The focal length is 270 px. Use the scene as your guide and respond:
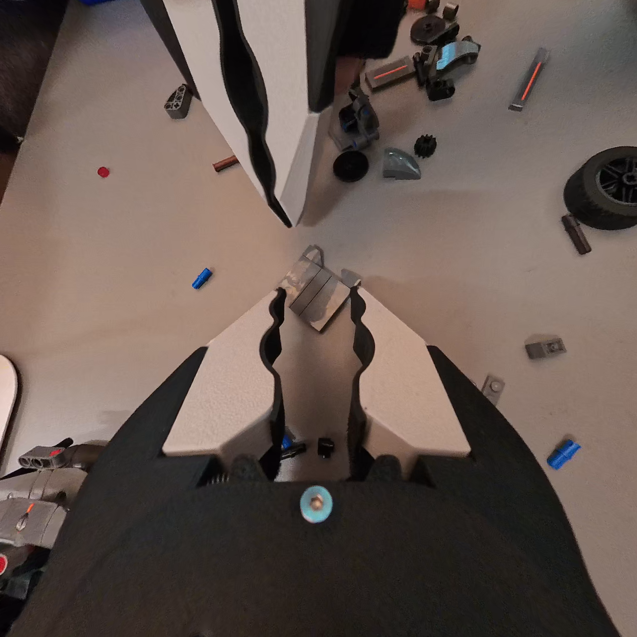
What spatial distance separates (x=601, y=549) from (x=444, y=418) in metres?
0.136

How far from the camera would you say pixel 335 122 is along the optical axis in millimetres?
188

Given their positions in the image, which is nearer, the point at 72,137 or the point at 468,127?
the point at 468,127

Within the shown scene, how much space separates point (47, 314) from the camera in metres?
0.198

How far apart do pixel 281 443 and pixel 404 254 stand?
13.4 cm

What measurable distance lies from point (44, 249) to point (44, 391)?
11.2cm

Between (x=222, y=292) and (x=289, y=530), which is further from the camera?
(x=222, y=292)

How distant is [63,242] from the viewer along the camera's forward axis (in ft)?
0.689

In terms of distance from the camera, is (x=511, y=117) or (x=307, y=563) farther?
(x=511, y=117)

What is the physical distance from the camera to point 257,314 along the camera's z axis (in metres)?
0.110

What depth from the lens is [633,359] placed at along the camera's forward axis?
13.5cm

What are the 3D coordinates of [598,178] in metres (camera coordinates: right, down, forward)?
(0.149, -0.075, 0.143)

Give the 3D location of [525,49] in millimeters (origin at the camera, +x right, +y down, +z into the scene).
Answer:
(140, -183, 181)

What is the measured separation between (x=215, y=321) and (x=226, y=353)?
0.095 meters

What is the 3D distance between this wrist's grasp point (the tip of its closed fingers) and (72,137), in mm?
270

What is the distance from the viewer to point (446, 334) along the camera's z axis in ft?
0.499

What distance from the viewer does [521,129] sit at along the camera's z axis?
0.170 metres

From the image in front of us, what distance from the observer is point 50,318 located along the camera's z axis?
0.646ft

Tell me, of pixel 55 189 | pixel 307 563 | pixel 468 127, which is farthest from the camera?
pixel 55 189

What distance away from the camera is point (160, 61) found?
23.5 cm

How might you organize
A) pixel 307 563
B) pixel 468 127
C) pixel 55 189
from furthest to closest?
pixel 55 189
pixel 468 127
pixel 307 563

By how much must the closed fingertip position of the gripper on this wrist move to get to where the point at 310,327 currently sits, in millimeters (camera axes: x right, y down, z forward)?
(-5, 21, 14)

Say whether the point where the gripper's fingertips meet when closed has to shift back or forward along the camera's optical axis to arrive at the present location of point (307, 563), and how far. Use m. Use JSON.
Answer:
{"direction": "back", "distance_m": 0.109}

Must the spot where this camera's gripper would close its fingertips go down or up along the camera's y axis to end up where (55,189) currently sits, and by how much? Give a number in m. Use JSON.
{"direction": "up", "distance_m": 0.092}

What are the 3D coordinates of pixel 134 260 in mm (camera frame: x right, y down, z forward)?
(-135, -42, 196)

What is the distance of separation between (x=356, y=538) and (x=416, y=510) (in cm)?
1.2

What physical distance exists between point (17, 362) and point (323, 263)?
9.16 inches
